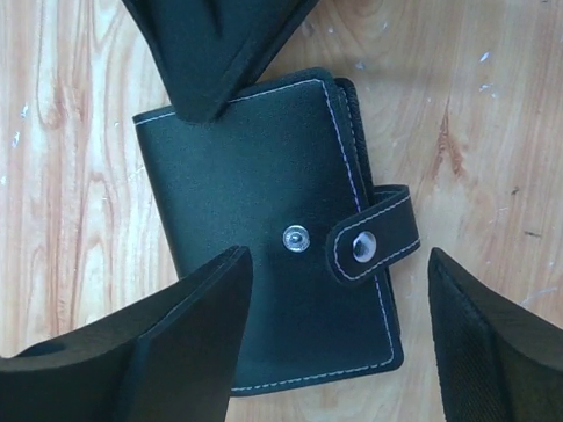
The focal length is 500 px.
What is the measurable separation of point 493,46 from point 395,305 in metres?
0.100

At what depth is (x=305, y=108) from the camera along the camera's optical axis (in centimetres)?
15.6

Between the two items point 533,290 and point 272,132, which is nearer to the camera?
point 272,132

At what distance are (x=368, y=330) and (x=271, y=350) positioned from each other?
3.6cm

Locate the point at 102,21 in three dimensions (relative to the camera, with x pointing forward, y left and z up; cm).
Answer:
(18.5, 6.2, 6.8)

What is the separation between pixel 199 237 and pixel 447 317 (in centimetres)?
9.7

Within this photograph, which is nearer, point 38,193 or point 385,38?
point 385,38

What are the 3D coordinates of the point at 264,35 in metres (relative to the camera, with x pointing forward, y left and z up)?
(0.127, 0.004, 0.045)

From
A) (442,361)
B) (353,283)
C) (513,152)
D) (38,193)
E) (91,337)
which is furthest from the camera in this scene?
(38,193)

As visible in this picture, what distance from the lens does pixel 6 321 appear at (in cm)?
21.3

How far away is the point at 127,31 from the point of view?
0.185 metres

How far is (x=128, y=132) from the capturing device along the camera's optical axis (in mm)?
192

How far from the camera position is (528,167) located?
0.177 meters

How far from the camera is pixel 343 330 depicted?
0.176 metres

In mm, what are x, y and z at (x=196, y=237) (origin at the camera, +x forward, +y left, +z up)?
(178, 28, -9)

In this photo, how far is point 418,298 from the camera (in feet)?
0.630

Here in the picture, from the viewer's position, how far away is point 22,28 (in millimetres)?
189

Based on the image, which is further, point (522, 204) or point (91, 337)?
point (522, 204)

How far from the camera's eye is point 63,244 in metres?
0.204

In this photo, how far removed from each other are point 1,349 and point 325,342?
0.131 m

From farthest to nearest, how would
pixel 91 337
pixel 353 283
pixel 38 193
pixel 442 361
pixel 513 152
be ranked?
pixel 38 193, pixel 513 152, pixel 353 283, pixel 442 361, pixel 91 337

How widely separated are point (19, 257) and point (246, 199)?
0.098 m

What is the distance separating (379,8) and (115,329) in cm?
13.8
